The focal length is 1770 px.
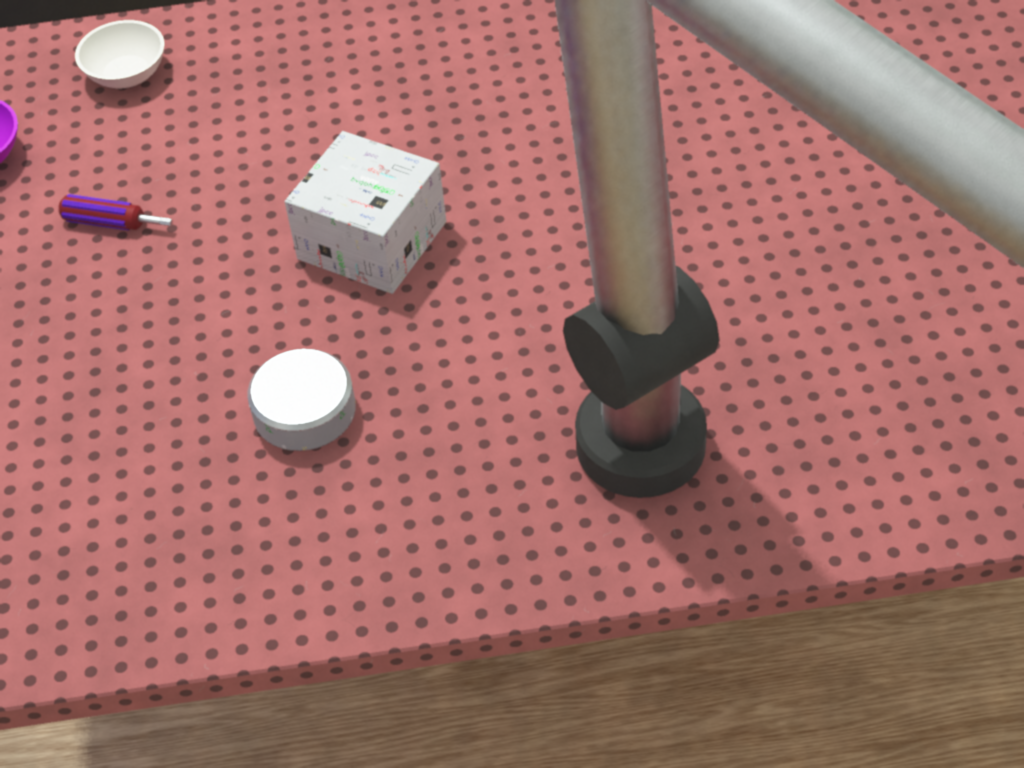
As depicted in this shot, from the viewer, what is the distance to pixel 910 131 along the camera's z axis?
0.96 metres

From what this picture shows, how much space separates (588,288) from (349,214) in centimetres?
21.5

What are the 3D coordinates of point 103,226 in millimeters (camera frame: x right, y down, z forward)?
(-371, -143, 1608)

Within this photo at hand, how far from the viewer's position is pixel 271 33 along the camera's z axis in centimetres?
177.2

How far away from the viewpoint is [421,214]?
153.8 centimetres

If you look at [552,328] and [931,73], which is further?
[552,328]

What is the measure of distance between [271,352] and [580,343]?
32.6cm

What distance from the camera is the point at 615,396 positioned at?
1.30 m

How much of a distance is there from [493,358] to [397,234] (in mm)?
135

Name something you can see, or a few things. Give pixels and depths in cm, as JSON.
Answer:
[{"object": "box", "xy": [366, 211], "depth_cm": 150.3}, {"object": "screwdriver", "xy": [106, 213], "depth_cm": 159.5}]

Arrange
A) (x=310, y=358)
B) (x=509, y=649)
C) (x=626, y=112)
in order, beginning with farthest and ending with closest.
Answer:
(x=310, y=358)
(x=509, y=649)
(x=626, y=112)

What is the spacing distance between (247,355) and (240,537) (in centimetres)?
18.7

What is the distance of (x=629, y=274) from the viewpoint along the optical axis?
4.042ft

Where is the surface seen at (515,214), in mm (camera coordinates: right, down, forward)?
(3, -152, 1594)

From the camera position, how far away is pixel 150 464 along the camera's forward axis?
1.44 metres

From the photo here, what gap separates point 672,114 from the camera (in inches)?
65.52

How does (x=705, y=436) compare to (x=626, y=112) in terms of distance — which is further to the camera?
(x=705, y=436)

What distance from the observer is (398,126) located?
1675mm
